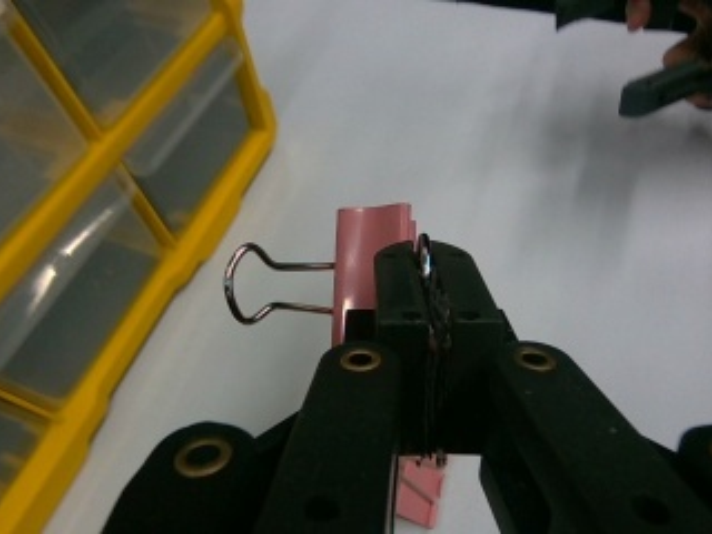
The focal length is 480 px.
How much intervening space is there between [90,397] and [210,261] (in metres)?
0.115

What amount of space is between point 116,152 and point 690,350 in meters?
0.353

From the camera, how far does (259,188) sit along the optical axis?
0.384m

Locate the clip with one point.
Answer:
[370,268]

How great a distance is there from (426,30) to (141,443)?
1.438 feet

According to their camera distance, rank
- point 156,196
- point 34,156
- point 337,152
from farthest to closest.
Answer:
point 337,152 → point 156,196 → point 34,156

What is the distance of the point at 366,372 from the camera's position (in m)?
0.071

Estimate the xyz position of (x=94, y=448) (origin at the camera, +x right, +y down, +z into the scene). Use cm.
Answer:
(-15.1, 10.5, 28.4)

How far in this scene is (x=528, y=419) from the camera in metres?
0.061

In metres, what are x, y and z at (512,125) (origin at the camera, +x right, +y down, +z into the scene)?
(0.133, -0.120, 0.404)

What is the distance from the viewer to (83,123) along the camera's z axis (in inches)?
9.29

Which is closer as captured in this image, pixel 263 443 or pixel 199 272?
pixel 263 443

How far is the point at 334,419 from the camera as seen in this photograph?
6.1cm

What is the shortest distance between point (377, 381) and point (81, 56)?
23.1 cm

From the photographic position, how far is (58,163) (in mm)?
230

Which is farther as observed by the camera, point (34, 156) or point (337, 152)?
point (337, 152)

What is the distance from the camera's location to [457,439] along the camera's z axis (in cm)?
8.2

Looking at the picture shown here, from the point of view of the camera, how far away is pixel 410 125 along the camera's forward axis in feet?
1.345
